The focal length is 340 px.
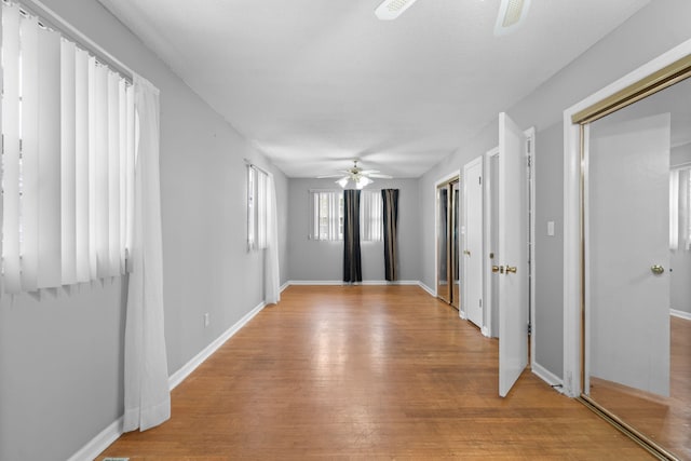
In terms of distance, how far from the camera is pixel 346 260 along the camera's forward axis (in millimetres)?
7602

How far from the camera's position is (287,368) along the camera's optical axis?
2969 mm

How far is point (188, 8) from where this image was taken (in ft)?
6.13

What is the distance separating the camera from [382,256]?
7.71 m

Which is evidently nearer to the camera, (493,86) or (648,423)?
(648,423)

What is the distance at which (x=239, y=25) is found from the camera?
2014mm

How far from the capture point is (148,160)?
2.10 meters

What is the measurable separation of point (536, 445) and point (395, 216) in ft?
19.3

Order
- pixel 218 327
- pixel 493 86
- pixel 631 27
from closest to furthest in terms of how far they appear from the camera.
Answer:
pixel 631 27 < pixel 493 86 < pixel 218 327

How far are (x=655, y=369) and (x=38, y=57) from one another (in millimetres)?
3549

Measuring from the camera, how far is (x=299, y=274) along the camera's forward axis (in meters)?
7.70

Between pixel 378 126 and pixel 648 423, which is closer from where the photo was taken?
pixel 648 423

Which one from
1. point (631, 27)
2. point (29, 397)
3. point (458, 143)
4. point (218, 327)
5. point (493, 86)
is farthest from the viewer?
point (458, 143)

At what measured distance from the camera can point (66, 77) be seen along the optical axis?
1577 millimetres

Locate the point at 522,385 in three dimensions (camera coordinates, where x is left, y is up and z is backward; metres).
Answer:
(-1.38, -1.21, -2.64)

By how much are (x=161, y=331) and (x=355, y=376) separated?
1.53m

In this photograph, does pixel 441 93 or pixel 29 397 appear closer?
pixel 29 397

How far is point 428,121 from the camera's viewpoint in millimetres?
3760

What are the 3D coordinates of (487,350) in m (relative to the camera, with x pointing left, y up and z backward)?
(-1.45, -1.22, -3.44)

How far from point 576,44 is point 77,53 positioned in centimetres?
292

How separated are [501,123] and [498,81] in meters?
0.54

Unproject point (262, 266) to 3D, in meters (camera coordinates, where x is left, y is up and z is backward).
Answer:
(1.32, -0.57, -5.40)

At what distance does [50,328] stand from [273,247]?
3.93 m
